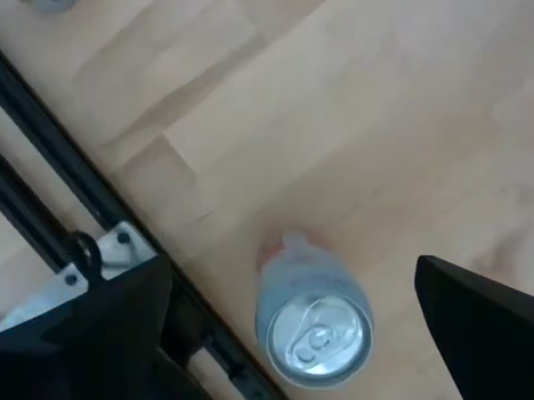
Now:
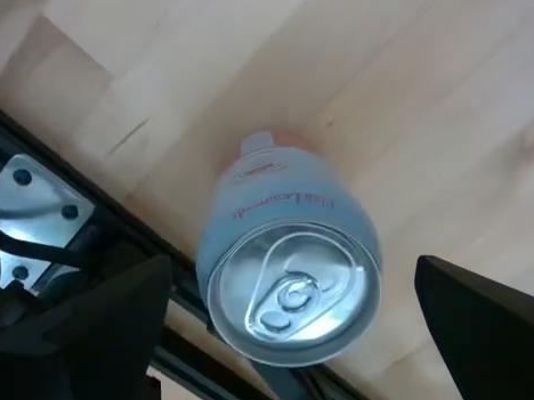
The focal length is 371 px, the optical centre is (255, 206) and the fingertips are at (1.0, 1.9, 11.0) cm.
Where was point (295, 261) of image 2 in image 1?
[322, 318]
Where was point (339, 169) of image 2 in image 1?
[345, 266]
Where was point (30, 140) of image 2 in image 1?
[132, 214]
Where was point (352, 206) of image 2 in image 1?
[358, 290]
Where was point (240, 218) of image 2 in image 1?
[290, 286]
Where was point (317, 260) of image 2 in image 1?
[335, 319]
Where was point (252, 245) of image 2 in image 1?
[298, 304]
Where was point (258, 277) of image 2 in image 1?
[299, 325]
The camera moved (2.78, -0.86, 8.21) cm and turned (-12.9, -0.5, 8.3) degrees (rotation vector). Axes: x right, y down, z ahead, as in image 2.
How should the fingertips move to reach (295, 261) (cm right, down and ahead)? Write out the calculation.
In image 1: (322, 318)
Lens distortion: small
Without the rotation = (322, 318) rotated by (12.9, 0.5, -8.3) degrees = (332, 221)
Parallax in y = 221 - 261 = -40 px
Pixels from centre = 221 - 206 = 15 px
Depth = (focal length · move down - pixels from centre · move ahead) / parallax = (371 · (-0.86) - 15 · 8.21) / (-40) = (-319.06 - 123.15) / (-40) = -442.21 / (-40) = 11.1 cm
Right of the camera = (x - centre x) · depth / focal length = (295 - 255) · 11.1 / 371 = 1.2 cm
Down from the camera = (y - centre y) · depth / focal length = (261 - 206) · 11.1 / 371 = 1.6 cm
From the fingertips = (right, down, depth) - fingertips = (1.2, 1.6, 11.1) - (1.0, 1.9, 11.0) = (0.2, -0.3, 0.1) cm
Is that point where the fingertips would close? yes
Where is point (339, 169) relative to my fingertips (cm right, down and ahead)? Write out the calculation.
In image 1: (345, 266)
Lens distortion: small, but the point shifts too little to triangulate reliably
Depth ≈ 22.8 cm
Right of the camera = (x - centre x) · depth / focal length = (339 - 255) · 22.8 / 371 = 5.2 cm
Down from the camera = (y - centre y) · depth / focal length = (169 - 206) · 22.8 / 371 = -2.3 cm
From the fingertips = (right, down, depth) - fingertips = (5.2, -2.3, 22.8) - (1.0, 1.9, 11.0) = (4.2, -4.2, 11.8) cm
Is that point where the fingertips would close? no
